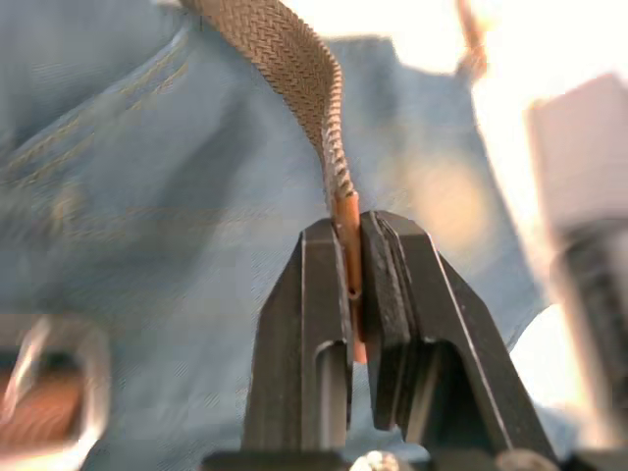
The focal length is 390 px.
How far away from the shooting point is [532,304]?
399 mm

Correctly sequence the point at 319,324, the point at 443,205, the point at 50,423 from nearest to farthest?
the point at 319,324
the point at 50,423
the point at 443,205

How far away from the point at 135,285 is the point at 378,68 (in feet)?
0.896

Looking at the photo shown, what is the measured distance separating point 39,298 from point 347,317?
130 millimetres

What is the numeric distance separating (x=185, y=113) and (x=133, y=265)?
8.3cm

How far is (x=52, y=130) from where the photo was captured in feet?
0.511

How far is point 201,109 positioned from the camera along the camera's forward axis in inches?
8.01

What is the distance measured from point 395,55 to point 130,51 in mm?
255

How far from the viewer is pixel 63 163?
156 mm

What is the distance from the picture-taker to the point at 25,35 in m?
0.153

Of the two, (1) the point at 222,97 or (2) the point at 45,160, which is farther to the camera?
(1) the point at 222,97

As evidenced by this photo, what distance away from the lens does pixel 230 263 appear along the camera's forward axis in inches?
7.66

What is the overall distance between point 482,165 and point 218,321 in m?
0.349

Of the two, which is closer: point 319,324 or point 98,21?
point 319,324

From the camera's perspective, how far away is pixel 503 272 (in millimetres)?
380

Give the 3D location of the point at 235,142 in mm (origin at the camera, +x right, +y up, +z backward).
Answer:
(-43, 50, -216)

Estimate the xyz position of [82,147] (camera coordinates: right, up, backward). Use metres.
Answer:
(-0.098, 0.036, -0.162)

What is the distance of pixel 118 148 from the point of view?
171mm

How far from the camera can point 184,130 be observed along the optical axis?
0.195m

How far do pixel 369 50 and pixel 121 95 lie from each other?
22.9cm

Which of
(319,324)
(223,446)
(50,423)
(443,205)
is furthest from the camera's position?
(443,205)

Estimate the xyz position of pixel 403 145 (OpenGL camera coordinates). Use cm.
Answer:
(7.7, 7.4, -32.8)

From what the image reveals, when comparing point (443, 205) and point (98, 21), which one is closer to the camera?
point (98, 21)
